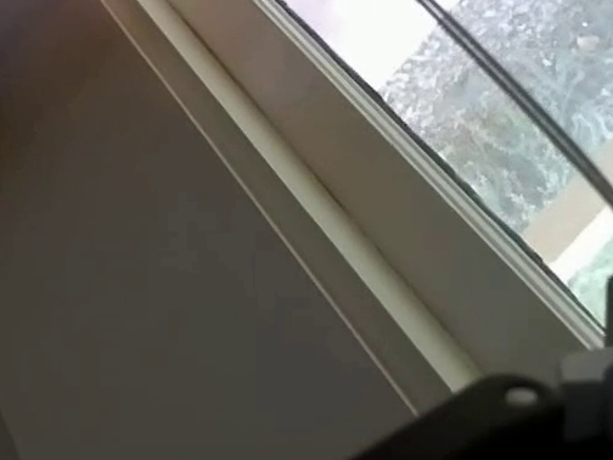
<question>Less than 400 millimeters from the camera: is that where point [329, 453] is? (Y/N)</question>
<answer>Y</answer>
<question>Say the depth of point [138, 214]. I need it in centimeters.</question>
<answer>41.2 centimeters</answer>
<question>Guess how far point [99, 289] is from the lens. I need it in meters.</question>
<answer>0.408 meters</answer>
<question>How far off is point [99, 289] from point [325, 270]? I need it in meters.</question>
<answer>0.112 meters</answer>
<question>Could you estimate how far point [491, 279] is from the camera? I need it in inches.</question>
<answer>14.0 inches</answer>
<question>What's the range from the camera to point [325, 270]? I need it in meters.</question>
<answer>0.346 meters</answer>
